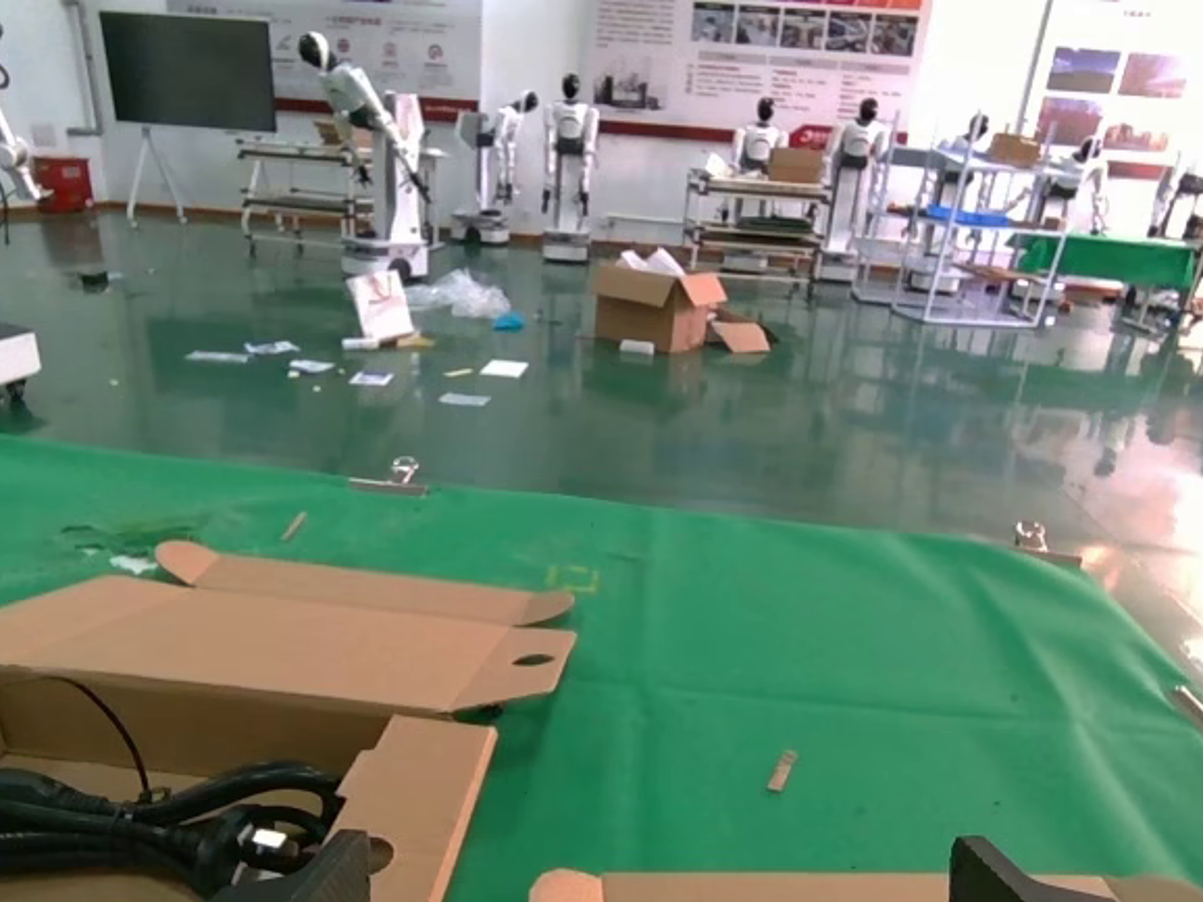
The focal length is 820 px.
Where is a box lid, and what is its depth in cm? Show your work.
Pixel: (213, 571)
Endpoints: (157, 560), (561, 614)
Size in the image = √((561 - 157)² + (614 - 560)²) = 408 px
Physical size ≈ 29.4 cm
Depth = focal length · physical size / size in the image = 820 · 29.4 / 408 = 59.1 cm
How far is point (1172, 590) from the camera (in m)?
2.344
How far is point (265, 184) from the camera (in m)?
5.889
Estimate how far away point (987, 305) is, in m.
5.235
